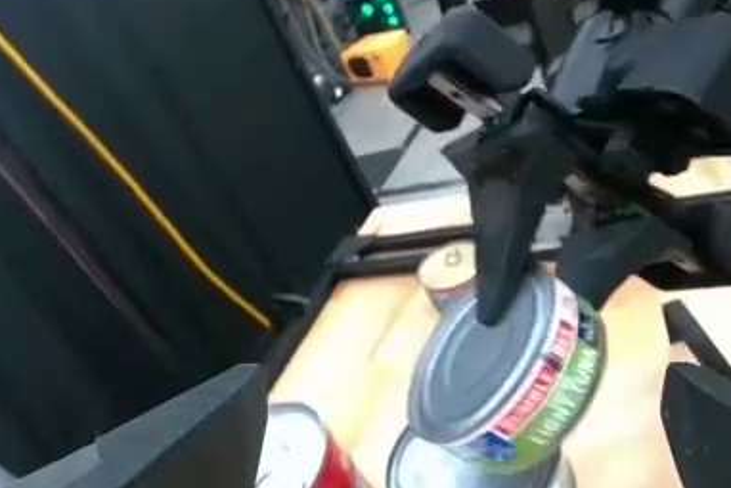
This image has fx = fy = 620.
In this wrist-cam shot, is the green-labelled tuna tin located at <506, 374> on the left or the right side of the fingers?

Right.

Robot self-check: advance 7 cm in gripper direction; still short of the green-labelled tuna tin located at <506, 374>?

Yes.

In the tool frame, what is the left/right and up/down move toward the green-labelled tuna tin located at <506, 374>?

Right by 2.9 cm, then down by 5.3 cm.

